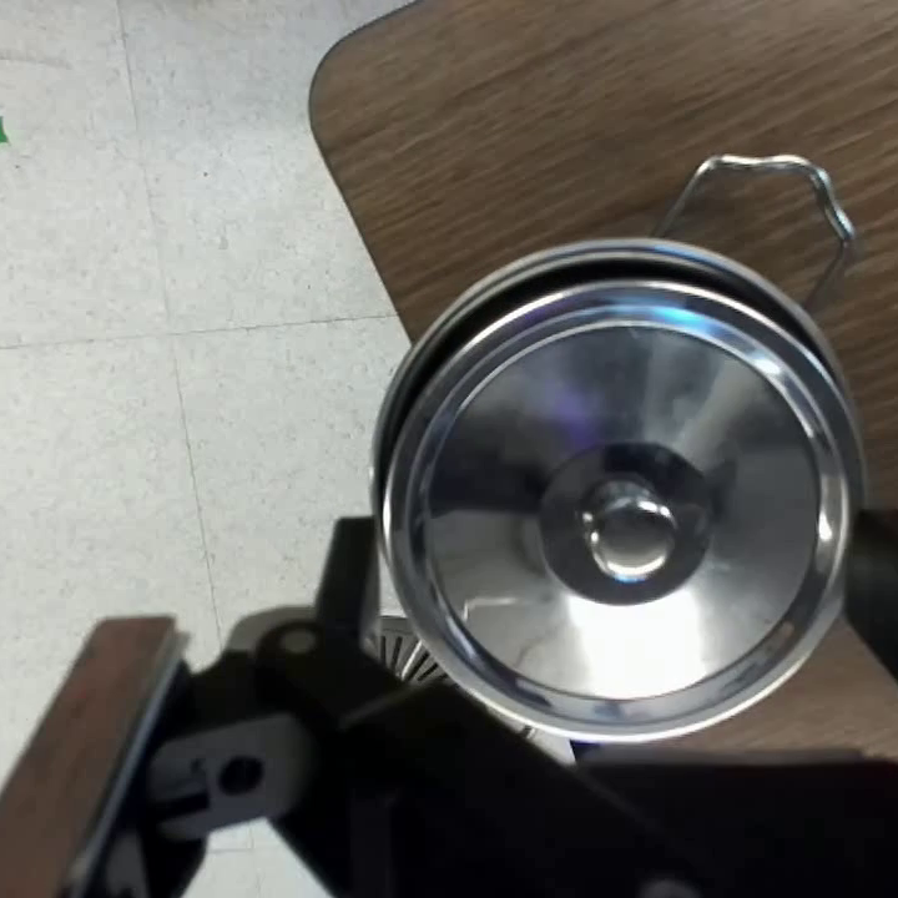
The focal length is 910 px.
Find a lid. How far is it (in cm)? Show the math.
Location: (617, 506)
Edge pixels: (581, 737), (654, 281)
Span in pixels = √((654 − 581)² + (737 − 281)²) = 462 px
Real span ≈ 8.8 cm
Distance = focal length × real span ÷ span in pixels = 910 × 8.8 ÷ 462 = 17.3 cm
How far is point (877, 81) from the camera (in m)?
0.197
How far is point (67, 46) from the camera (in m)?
0.851
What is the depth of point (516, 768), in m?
0.088
